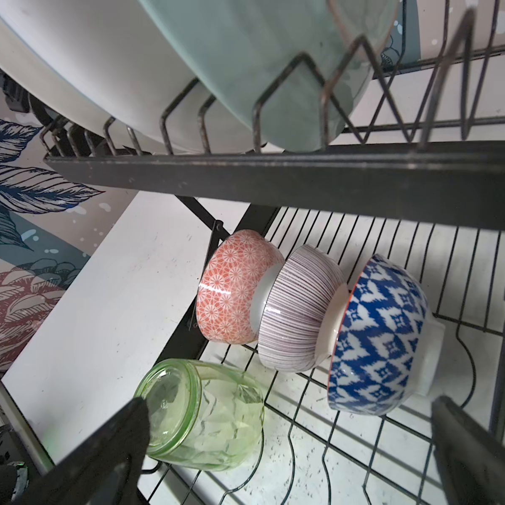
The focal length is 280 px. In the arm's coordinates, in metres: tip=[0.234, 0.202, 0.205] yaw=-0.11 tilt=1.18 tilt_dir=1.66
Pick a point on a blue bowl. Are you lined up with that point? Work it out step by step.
Blue bowl: pixel (376, 336)
Going straight down, the gripper lands at: (390, 454)
Gap right in the image ≈ 0.023 m, ignoring height (the point only appears left of the landing spot because of the viewpoint)
Gap up in the image ≈ 0.049 m
Image right, in the arm's axes = (cos(yaw), sin(yaw)) = (cos(-0.11), sin(-0.11)) = (0.994, -0.110)
Image up, in the arm's axes = (-sin(yaw), cos(yaw)) = (0.110, 0.994)
Move = gap right × image right + gap up × image up = 0.023 × (0.994, -0.110) + 0.049 × (0.110, 0.994) = (0.028, 0.046) m
Goal = tip + move = (0.234, 0.202) + (0.028, 0.046) = (0.262, 0.248) m
Distance to move = √(0.028² + 0.046²) = 0.054 m
Lined up (within 0.02 m)? 0.054 ≥ 0.02, so no
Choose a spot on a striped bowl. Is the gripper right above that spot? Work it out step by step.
Striped bowl: pixel (299, 310)
Going straight down, the gripper lands at: (390, 454)
Gap right in the image ≈ -0.031 m
Gap up in the image ≈ 0.079 m
Image right, in the arm's axes = (cos(yaw), sin(yaw)) = (cos(-0.11), sin(-0.11)) = (0.994, -0.110)
Image up, in the arm's axes = (-sin(yaw), cos(yaw)) = (0.110, 0.994)
Move = gap right × image right + gap up × image up = -0.031 × (0.994, -0.110) + 0.079 × (0.110, 0.994) = (-0.022, 0.082) m
Goal = tip + move = (0.234, 0.202) + (-0.022, 0.082) = (0.212, 0.284) m
Distance to move = √((-0.022)² + 0.082²) = 0.085 m
Lined up (within 0.02 m)? 0.085 ≥ 0.02, so no
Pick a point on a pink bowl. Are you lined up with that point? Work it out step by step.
Pink bowl: pixel (233, 288)
Going straight down, the gripper lands at: (390, 454)
Gap right in the image ≈ -0.091 m
Gap up in the image ≈ 0.111 m
Image right, in the arm's axes = (cos(yaw), sin(yaw)) = (cos(-0.11), sin(-0.11)) = (0.994, -0.110)
Image up, in the arm's axes = (-sin(yaw), cos(yaw)) = (0.110, 0.994)
Move = gap right × image right + gap up × image up = -0.091 × (0.994, -0.110) + 0.111 × (0.110, 0.994) = (-0.078, 0.120) m
Goal = tip + move = (0.234, 0.202) + (-0.078, 0.120) = (0.156, 0.322) m
Distance to move = √((-0.078)² + 0.120²) = 0.143 m
Lined up (within 0.02 m)? 0.143 ≥ 0.02, so no
